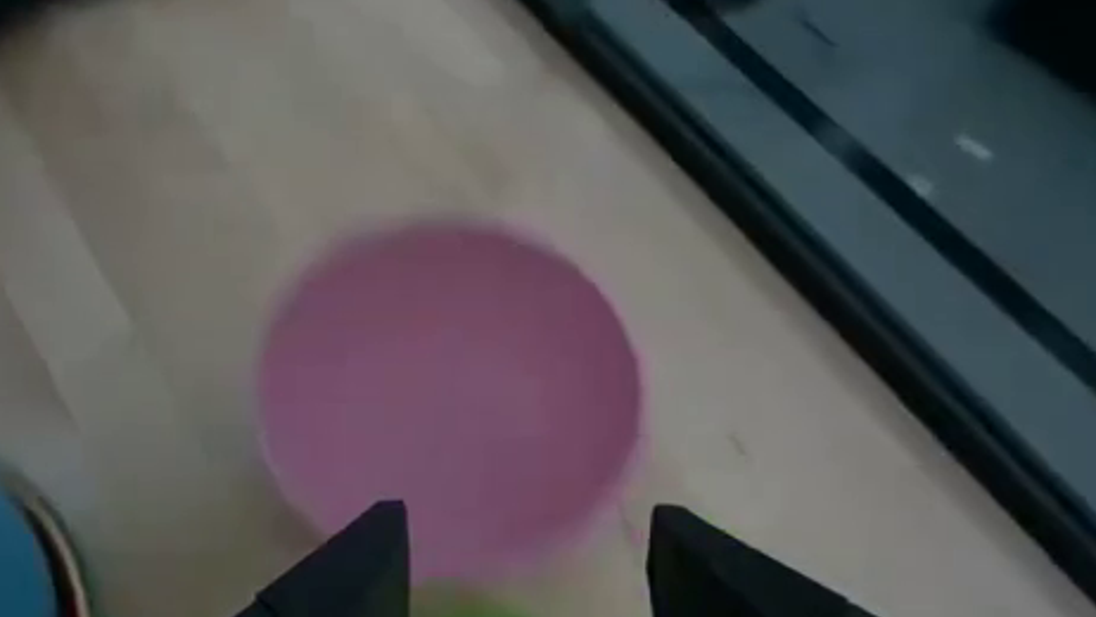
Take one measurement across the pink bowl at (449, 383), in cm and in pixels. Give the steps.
True size ≈ 14.7 cm
Edge pixels: (278, 309), (618, 483)
Apparent size = √((618 − 278)² + (483 − 309)²) = 382 px
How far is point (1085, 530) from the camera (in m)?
0.36
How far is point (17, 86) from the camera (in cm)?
43.6
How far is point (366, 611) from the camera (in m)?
0.08
